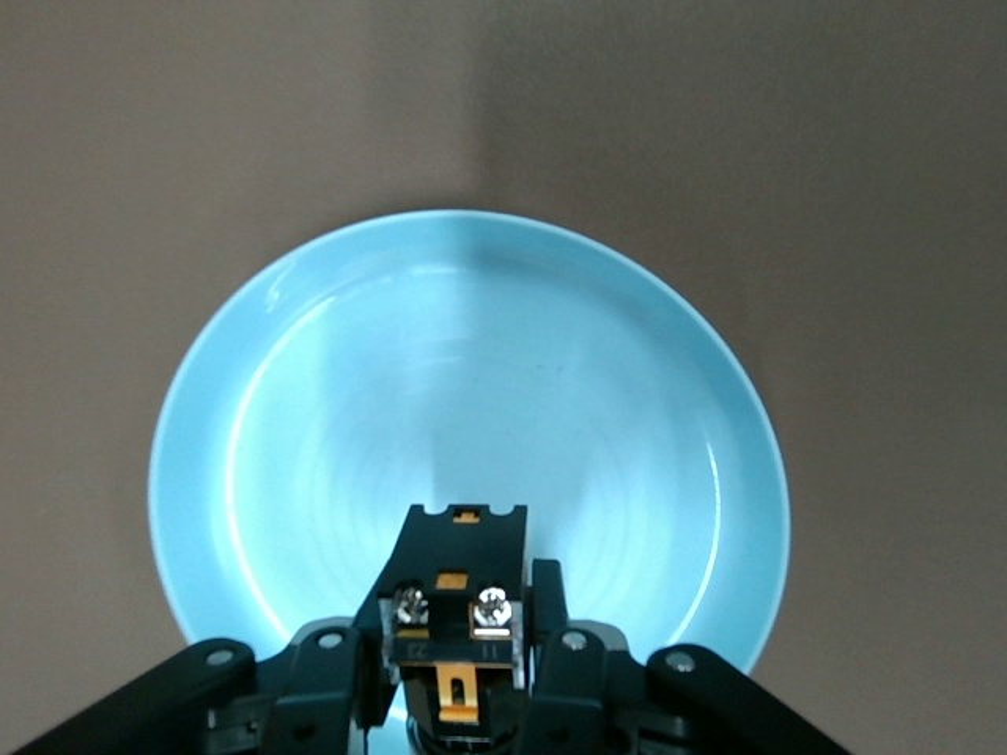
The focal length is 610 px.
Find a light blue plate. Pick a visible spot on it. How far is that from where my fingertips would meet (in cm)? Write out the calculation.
Where the fingertips would meet: at (470, 614), depth ≈ 16.4 cm
Light blue plate: at (435, 360), depth ≈ 17.9 cm
Forward = object depth - fingertip depth = 17.9 - 16.4 = 1.5 cm
Right of the fingertips ≈ -1.1 cm
Down from the fingertips ≈ -6.9 cm
Distance = sqrt(forward^2 + right^2 + down^2) = sqrt(1.5^2 + (-1.1)^2 + (-6.9)^2) = 7.1 cm
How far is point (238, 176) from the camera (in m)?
0.179
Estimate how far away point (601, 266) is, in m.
0.161
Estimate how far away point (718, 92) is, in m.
0.163
